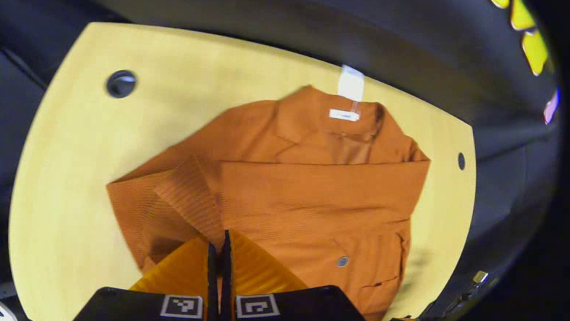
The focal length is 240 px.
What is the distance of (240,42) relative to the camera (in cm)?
34.2

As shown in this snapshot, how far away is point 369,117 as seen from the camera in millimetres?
404

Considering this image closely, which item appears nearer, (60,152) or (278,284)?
(278,284)

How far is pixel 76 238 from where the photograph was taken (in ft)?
0.694

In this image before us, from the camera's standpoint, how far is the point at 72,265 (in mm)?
199

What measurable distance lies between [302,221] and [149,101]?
11.69 inches

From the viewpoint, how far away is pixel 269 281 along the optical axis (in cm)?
9.1

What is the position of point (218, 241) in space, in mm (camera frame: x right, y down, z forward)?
(-36, 55, 126)

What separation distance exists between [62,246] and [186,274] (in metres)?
0.300

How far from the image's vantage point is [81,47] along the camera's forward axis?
0.243m

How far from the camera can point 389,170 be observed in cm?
40.2

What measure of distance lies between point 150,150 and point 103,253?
18.7cm

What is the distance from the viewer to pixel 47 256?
180 mm

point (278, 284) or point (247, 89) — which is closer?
point (278, 284)

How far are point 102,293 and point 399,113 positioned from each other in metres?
0.531

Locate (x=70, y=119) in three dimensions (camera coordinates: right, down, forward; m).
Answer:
(-0.313, -0.064, 0.231)

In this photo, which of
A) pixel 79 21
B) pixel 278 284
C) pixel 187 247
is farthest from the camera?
pixel 79 21

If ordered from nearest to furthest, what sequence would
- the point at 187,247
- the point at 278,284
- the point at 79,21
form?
the point at 278,284
the point at 187,247
the point at 79,21

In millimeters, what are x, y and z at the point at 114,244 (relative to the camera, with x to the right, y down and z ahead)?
(-218, 141, 236)

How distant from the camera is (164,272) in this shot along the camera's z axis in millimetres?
85

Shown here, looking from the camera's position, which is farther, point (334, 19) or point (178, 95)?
point (178, 95)

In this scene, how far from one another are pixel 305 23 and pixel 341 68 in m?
0.165

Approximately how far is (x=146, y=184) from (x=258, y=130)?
0.176 metres
